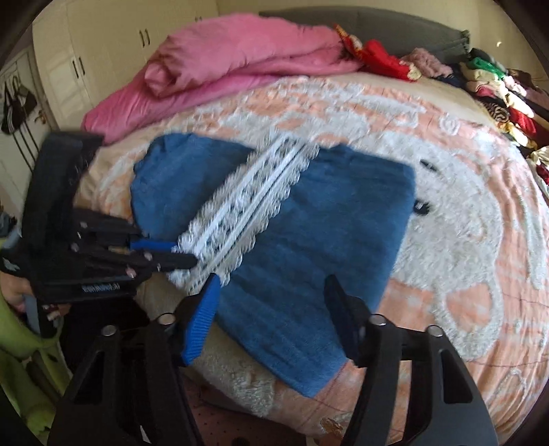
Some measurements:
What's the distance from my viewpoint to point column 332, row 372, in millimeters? 114
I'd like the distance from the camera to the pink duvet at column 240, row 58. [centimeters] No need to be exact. 46
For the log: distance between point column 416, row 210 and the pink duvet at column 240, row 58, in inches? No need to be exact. 23
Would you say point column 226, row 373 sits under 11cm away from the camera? no
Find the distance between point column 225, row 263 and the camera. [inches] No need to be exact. 7
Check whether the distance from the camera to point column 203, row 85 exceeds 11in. yes
